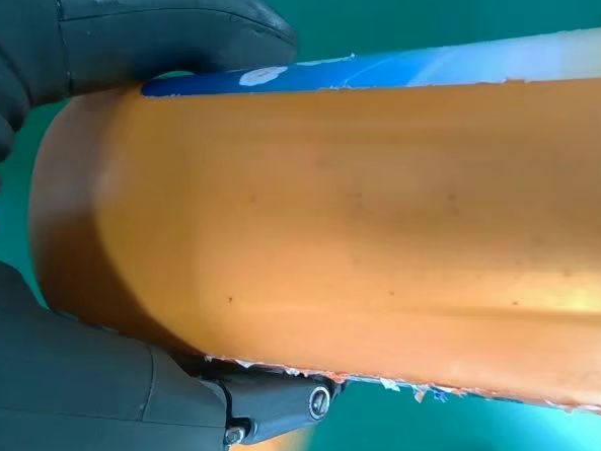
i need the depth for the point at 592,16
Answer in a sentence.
The distance from the camera to the point at 592,16 is 25 cm.

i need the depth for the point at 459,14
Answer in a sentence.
The distance from the camera to the point at 459,14 is 23 cm.

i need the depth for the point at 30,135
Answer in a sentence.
The distance from the camera to the point at 30,135 is 18 cm.

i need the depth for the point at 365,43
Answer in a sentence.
The distance from the camera to the point at 365,43 is 22 cm.

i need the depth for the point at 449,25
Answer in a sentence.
The distance from the camera to the point at 449,25 is 23 cm.

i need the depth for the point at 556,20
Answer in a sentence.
The distance from the camera to the point at 556,20 is 24 cm.

